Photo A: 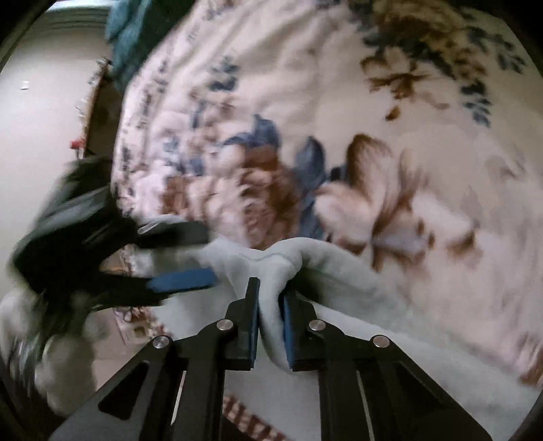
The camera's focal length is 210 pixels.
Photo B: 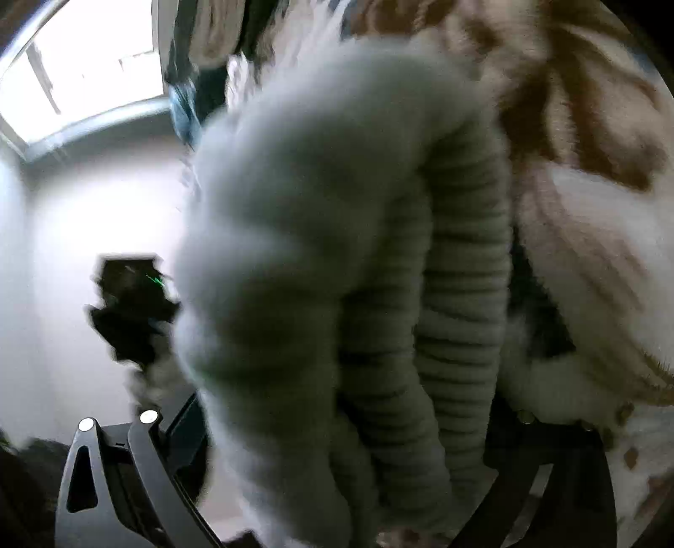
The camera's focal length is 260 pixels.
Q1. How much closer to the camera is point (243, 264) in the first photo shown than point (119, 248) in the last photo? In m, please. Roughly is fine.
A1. 1.56 m

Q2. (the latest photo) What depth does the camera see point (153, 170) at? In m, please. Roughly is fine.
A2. about 1.77 m

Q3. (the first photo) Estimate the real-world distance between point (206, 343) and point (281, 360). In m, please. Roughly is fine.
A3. about 0.04 m

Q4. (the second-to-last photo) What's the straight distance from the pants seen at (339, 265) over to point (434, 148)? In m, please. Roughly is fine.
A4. about 0.11 m

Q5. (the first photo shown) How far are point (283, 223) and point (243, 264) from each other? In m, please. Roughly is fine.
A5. about 0.06 m

